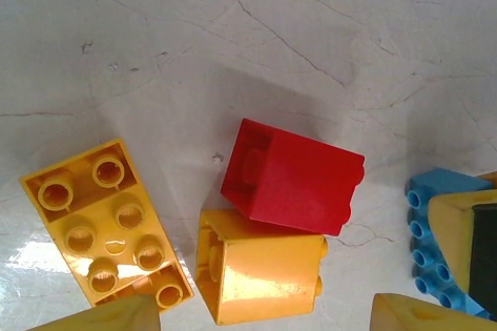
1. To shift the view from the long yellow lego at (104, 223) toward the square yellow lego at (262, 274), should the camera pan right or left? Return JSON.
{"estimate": "right"}
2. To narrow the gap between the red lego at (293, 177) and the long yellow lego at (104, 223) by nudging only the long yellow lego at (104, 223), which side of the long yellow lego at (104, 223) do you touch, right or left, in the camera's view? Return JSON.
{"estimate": "left"}
